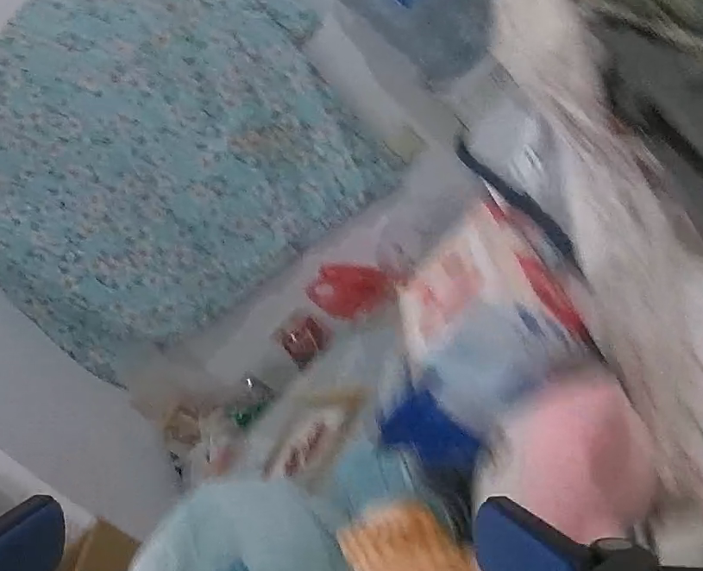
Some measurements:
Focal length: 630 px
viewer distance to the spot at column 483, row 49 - 161 centimeters.
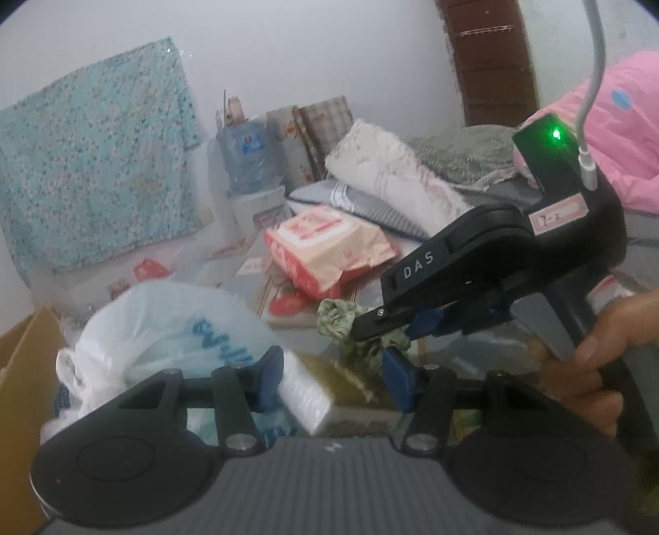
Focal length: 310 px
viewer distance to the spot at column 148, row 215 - 150 centimeters.
